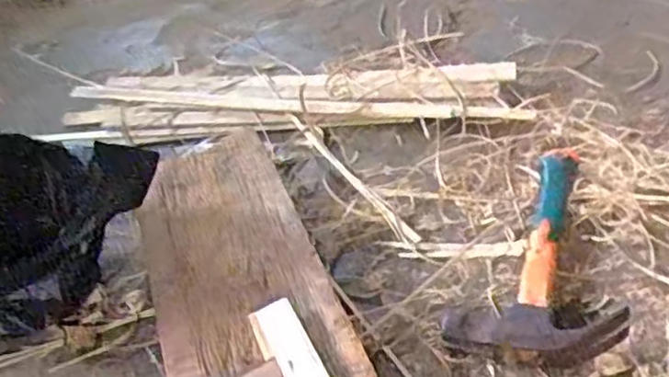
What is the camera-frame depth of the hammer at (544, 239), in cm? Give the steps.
Edge pixels: (552, 148), (551, 357)
Physical span parallel to the image plane ~ 14.9 cm
Span in pixels = sqrt((552 - 551)**2 + (357 - 148)**2) = 209 px
Focal length ~ 700 px
Distance from the camera = focal length * physical span / span in pixels = 700 * 14.9 / 209 = 49.9 cm
